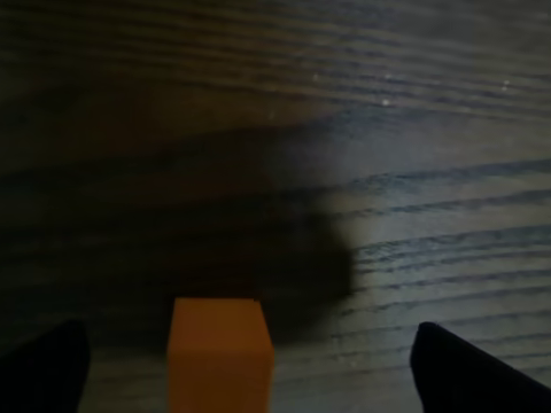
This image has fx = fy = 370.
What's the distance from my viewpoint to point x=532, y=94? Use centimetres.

11.4 cm

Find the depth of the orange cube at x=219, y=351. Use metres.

0.083 m

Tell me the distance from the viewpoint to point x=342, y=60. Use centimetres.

10.3 cm

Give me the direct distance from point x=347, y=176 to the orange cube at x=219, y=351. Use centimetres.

6.0 cm

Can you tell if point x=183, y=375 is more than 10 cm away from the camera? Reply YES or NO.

NO

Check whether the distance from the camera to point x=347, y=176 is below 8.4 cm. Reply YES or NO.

NO

